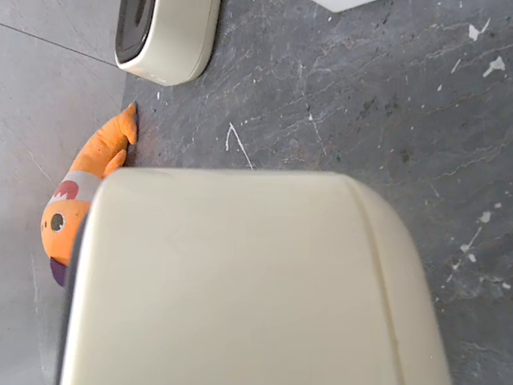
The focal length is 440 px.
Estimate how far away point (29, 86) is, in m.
0.663
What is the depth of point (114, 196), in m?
0.081
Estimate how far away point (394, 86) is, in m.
0.272
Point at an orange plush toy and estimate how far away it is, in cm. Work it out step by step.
Pixel: (101, 158)
Edges: (49, 257), (123, 111)
Size in pixels = √((123 - 49)² + (257 - 111)²) = 164 px
Actual size ≈ 20.8 cm
Distance = focal length · actual size / size in pixels = 440 · 20.8 / 164 = 55.8 cm
